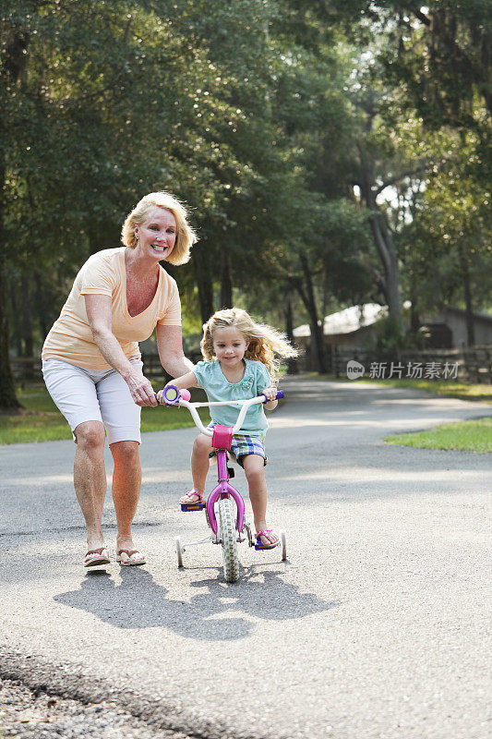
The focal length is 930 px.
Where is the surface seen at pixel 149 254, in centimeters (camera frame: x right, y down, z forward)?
(-55, -65, 531)

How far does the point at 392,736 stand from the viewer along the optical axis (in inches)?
111

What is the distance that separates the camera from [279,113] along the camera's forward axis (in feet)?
114

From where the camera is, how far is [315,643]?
3.79 m

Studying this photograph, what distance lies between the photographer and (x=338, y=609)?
4.33 m

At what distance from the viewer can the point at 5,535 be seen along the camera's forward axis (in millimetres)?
6555

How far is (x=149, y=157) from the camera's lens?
20.5m

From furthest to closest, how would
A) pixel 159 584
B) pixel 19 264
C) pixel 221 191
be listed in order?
pixel 19 264
pixel 221 191
pixel 159 584

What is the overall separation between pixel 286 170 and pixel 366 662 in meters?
27.4

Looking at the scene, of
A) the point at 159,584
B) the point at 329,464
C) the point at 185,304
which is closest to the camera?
the point at 159,584

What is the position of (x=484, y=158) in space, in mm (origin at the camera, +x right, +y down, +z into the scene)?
(6367, -5639, 24938)

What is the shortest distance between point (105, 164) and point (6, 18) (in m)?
3.44

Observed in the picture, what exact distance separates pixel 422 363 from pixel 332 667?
39.3 metres

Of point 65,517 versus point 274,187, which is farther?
point 274,187

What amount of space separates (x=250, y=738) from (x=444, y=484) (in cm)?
624

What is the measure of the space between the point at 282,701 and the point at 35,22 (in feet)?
58.9

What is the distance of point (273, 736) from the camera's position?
2867 millimetres

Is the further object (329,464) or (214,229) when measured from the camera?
(214,229)

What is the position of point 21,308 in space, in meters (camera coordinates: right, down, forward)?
(-11.65, -3.19, 48.44)

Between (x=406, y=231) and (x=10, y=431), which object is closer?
(x=10, y=431)

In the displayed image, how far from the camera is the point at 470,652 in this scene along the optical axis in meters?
3.58

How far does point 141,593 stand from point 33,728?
5.67ft

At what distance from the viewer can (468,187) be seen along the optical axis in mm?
28281
